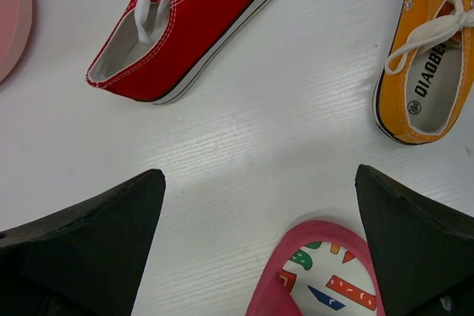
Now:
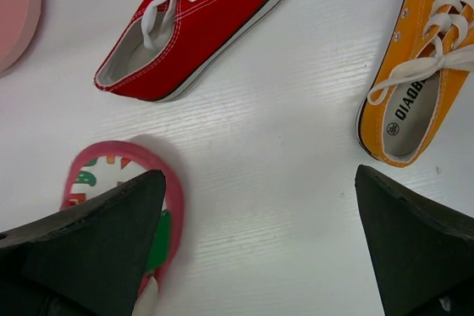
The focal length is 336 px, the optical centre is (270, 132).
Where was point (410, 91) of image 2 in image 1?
[428, 65]
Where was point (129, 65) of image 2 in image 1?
[123, 62]
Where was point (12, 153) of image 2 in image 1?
[4, 175]
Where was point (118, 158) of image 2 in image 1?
moved
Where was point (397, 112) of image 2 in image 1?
[417, 88]
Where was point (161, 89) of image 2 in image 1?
[158, 88]
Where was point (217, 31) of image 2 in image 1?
[216, 19]
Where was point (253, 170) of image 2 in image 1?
[264, 170]
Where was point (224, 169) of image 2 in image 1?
[233, 171]
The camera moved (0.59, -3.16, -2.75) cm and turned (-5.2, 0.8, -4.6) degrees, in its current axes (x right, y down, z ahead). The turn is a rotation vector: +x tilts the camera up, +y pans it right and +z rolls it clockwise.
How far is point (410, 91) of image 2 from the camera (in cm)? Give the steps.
Same point in image 1: (428, 65)
Lens distortion: small
Without the rotation = (428, 65) rotated by (5.2, -0.8, 4.6) degrees = (432, 46)
Shift in y = 46 - 91 = -45 px
Pixels from centre = 46 - 132 = -86 px
Depth = (focal length * move down - pixels from centre * move ahead) / shift = (336 * (-3.16) - (-86) * (-2.75)) / (-45) = (-1061.76 - 236.5) / (-45) = -1298.26 / (-45) = 28.9 cm
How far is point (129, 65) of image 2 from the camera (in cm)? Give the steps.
Same point in image 1: (123, 62)
Lens distortion: small
Without the rotation = (123, 62) rotated by (5.2, -0.8, 4.6) degrees = (121, 17)
Shift in y = 17 - 65 = -48 px
Pixels from centre = 17 - 132 = -115 px
Depth = (focal length * move down - pixels from centre * move ahead) / shift = (336 * (-3.16) - (-115) * (-2.75)) / (-48) = (-1061.76 - 316.25) / (-48) = -1378.01 / (-48) = 28.7 cm
